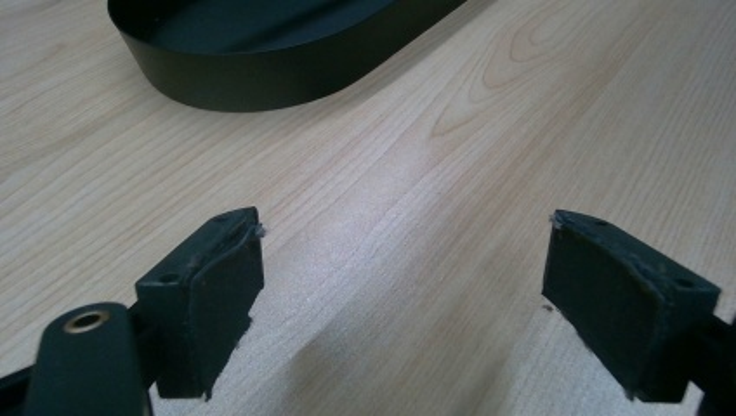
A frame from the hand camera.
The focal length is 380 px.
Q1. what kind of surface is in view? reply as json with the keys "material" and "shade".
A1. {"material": "wood or wood-effect", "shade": "light"}

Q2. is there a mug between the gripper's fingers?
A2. no, there's nothing between the fingers.

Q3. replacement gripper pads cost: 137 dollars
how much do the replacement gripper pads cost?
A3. 137 dollars

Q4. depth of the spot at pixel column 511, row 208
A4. roughly 145 mm

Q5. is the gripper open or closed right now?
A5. it's open, with its two fingers spread apart.

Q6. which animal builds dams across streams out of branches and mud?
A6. a beaver

